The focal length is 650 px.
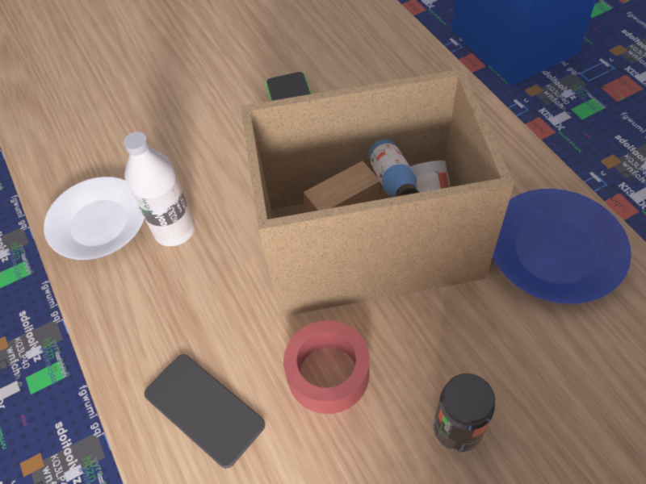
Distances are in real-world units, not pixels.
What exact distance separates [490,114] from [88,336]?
0.739m

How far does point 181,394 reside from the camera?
0.860 metres

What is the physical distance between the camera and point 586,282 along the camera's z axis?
0.916 meters

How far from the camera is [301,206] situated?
3.362ft

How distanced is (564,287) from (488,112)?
1.163 feet

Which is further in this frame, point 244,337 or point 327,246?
point 244,337

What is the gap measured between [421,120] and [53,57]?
0.769m

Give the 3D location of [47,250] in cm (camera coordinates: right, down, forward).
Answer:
(-42.9, 1.3, 101.2)

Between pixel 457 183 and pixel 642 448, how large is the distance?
0.421 meters

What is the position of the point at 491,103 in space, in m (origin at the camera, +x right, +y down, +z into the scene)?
(0.292, -0.240, 1.126)

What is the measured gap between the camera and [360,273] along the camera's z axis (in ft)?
2.833

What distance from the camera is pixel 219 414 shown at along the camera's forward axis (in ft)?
2.764

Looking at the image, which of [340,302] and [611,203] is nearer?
[340,302]

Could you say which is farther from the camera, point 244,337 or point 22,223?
point 22,223

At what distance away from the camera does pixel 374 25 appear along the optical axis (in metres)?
1.258

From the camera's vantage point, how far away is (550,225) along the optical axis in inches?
38.45

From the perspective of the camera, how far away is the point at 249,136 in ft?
2.690

